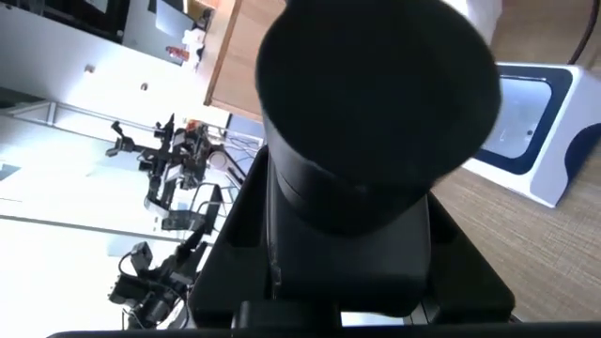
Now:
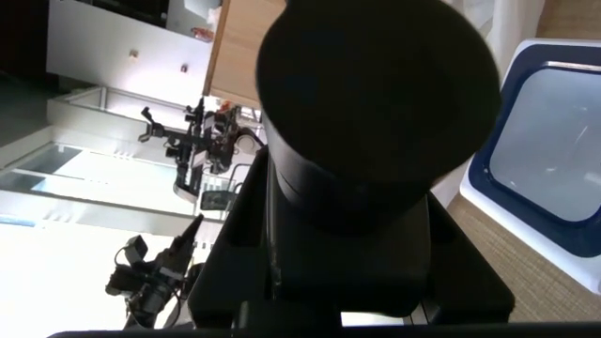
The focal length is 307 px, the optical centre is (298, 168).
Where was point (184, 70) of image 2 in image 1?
[144, 89]
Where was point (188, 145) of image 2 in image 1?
[162, 159]
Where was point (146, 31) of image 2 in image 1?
[104, 47]
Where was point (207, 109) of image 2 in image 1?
[176, 126]
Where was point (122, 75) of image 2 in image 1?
[75, 90]
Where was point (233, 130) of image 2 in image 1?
[205, 146]
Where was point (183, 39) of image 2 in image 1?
[143, 57]
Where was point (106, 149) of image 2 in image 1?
[56, 167]
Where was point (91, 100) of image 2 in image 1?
[38, 115]
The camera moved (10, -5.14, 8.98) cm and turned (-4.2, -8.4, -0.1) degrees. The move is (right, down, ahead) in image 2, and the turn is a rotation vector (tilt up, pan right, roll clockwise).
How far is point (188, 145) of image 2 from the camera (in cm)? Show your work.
Match in image 1: (162, 159)
Lens distortion: small
With the camera's turn undone = (162, 159) rotated by (4.2, 8.4, 0.1) degrees = (212, 137)
Shift in x = 212 - 188 = 24 px
Pixels from centre = 212 - 298 = -86 px
Depth = (focal length × move right - pixels from centre × move ahead) / shift = (307 × 10 - (-86) × 8.98) / 24 = (3070 - (-772.28)) / 24 = 3842.28 / 24 = 160.1 cm
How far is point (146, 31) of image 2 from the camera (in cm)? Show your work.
Match in image 1: (104, 47)
Lens distortion: small
With the camera's turn undone = (104, 47) rotated by (4.2, 8.4, 0.1) degrees = (157, 30)
Shift in x = 157 - 146 = 11 px
Pixels from centre = 157 - 298 = -141 px
Depth = (focal length × move right - pixels from centre × move ahead) / shift = (307 × 10 - (-141) × 8.98) / 11 = (3070 - (-1266.18)) / 11 = 4336.18 / 11 = 394.2 cm
